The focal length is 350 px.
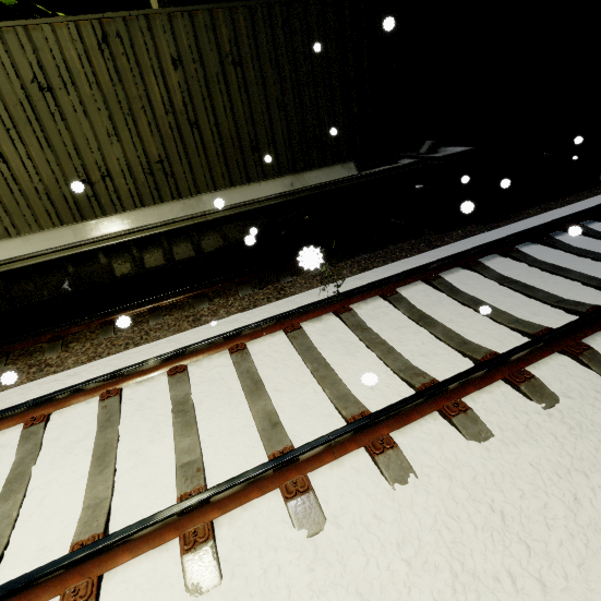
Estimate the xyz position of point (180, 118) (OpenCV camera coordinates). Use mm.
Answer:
(-1758, -2678, 5061)

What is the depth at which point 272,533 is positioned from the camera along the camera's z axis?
8.27 feet

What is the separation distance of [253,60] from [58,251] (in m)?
3.96

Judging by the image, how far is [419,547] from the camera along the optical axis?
2.34 m

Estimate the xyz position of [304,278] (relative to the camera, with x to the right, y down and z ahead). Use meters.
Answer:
(0.09, -0.40, 6.37)

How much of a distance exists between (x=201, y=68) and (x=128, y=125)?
1.32 metres

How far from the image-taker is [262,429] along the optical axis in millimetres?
3343

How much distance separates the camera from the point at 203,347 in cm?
443

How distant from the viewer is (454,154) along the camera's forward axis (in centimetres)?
655

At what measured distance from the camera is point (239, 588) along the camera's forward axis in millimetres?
2279

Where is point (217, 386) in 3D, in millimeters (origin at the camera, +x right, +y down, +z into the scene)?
(-941, 978, 4019)

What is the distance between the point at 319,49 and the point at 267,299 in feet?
11.8

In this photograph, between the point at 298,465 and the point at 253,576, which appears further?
the point at 298,465

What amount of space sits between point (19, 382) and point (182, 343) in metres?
2.33

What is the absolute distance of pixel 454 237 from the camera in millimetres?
7015

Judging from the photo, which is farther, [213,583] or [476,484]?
[476,484]

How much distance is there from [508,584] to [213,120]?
19.5 feet

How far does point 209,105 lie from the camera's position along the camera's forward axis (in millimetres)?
5098

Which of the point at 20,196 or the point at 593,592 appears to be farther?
the point at 20,196

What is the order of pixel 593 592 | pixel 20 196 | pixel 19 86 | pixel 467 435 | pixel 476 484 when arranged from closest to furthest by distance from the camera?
pixel 593 592, pixel 476 484, pixel 467 435, pixel 19 86, pixel 20 196

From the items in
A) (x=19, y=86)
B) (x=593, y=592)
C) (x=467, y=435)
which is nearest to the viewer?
(x=593, y=592)

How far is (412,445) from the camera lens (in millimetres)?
2929

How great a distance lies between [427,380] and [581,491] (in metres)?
1.34
